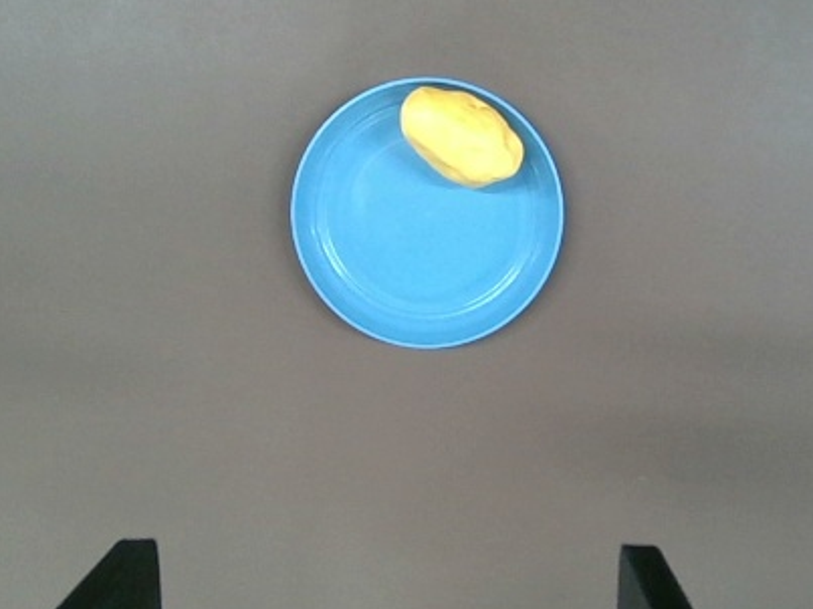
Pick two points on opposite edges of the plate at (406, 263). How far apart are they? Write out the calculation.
True size ~ 20.1 cm
Opposite edges: (291, 213), (563, 213)
Apparent size = 563 - 291 = 272 px
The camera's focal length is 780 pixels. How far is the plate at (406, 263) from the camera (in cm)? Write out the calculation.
Distance = focal length * true size / apparent size = 780 * 20.1 / 272 = 57.6 cm
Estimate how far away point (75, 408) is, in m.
0.625
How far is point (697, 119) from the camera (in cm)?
57.7
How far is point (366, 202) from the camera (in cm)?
58.9
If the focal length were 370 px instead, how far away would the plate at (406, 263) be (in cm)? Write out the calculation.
Distance = focal length * true size / apparent size = 370 * 20.1 / 272 = 27.3 cm
